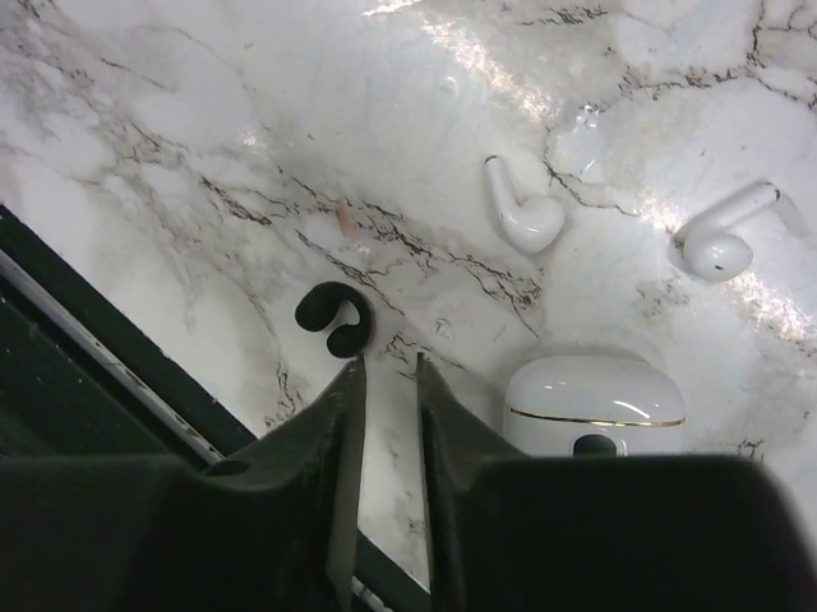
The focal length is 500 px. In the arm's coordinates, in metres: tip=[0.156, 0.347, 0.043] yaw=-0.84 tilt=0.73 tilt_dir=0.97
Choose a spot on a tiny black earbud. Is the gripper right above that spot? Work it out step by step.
Tiny black earbud: pixel (319, 306)
Going straight down, the gripper lands at: (411, 350)
Offset right in the image ~ -0.032 m
Offset up in the image ~ 0.015 m
Image right, in the arm's axes = (cos(yaw), sin(yaw)) = (cos(-0.84), sin(-0.84)) = (0.667, -0.745)
Image up, in the arm's axes = (-sin(yaw), cos(yaw)) = (0.745, 0.667)
Move = offset right * image right + offset up * image up = -0.032 * (0.667, -0.745) + 0.015 * (0.745, 0.667) = (-0.010, 0.034) m
Goal = tip + move = (0.156, 0.347) + (-0.010, 0.034) = (0.146, 0.381) m
Length of the move = sqrt((-0.010)**2 + 0.034**2) = 0.035 m
Lined up (within 0.02 m)? 0.035 >= 0.02, so no
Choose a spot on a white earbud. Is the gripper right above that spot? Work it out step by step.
White earbud: pixel (531, 223)
Going straight down, the gripper lands at: (411, 350)
Offset right in the image ~ 0.039 m
Offset up in the image ~ 0.044 m
Image right, in the arm's axes = (cos(yaw), sin(yaw)) = (cos(-0.84), sin(-0.84)) = (0.667, -0.745)
Image up, in the arm's axes = (-sin(yaw), cos(yaw)) = (0.745, 0.667)
Move = offset right * image right + offset up * image up = 0.039 * (0.667, -0.745) + 0.044 * (0.745, 0.667) = (0.059, 0.000) m
Goal = tip + move = (0.156, 0.347) + (0.059, 0.000) = (0.215, 0.347) m
Length of the move = sqrt(0.059**2 + 0.000**2) = 0.059 m
Lined up (within 0.02 m)? 0.059 >= 0.02, so no
